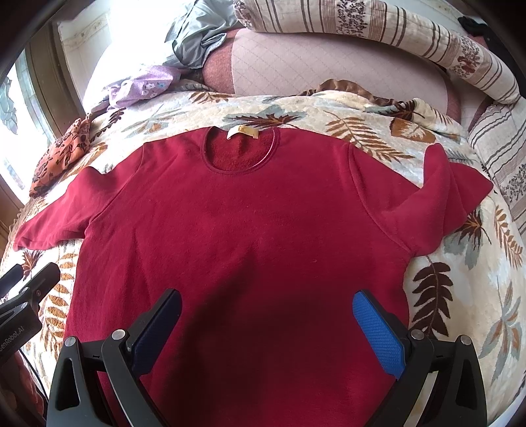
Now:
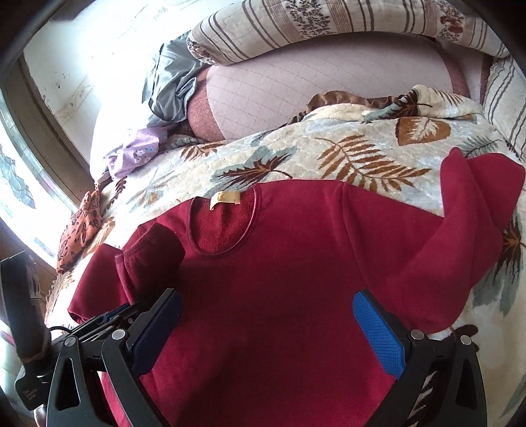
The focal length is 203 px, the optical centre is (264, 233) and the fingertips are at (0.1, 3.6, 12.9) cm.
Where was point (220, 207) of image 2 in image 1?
[239, 137]
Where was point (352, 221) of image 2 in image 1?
[355, 169]
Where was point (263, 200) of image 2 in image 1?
[281, 139]
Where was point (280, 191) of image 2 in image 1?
[297, 137]
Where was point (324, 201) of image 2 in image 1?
[332, 152]
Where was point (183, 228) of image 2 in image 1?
[197, 148]
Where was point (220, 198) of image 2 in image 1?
[241, 130]
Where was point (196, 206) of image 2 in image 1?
[212, 134]
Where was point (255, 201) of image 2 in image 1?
[274, 139]
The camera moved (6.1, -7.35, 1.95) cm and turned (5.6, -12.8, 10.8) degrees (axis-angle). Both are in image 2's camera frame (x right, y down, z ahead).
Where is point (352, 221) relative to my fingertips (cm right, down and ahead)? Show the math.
Match in image 1: (355, 169)
Lens distortion: too large to triangulate
Depth ≈ 19.1 cm
Right of the camera ≈ 8.9 cm
Down from the camera ≈ -1.2 cm
Offset = (right, down, depth) - fingertips = (8.9, -1.2, 19.1) - (0.1, 3.6, 12.9) = (8.8, -4.8, 6.2) cm
Between the fingers? no
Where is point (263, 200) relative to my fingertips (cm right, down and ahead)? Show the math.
Match in image 1: (281, 139)
Lens distortion: small
Without the rotation = (281, 139) rotated by (-5.6, 12.8, -10.8) degrees = (310, 154)
Disparity in x = 310 - 263 = 47 px
Pixels from centre = 310 - 264 = 46 px
Depth = (focal length · move right - pixels from centre · move ahead) / disparity = (203 · 6.1 - 46 · 1.95) / 47 = (1238.3 - 89.7) / 47 = 1148.6 / 47 = 24.4 cm
Right of the camera = (x - centre x) · depth / focal length = (263 - 264) · 24.4 / 203 = -0.1 cm
Down from the camera = (y - centre y) · depth / focal length = (200 - 233) · 24.4 / 203 = -4.0 cm
Offset = (right, down, depth) - fingertips = (-0.1, -4.0, 24.4) - (0.1, 3.6, 12.9) = (-0.2, -7.6, 11.5) cm
Between the fingers? no
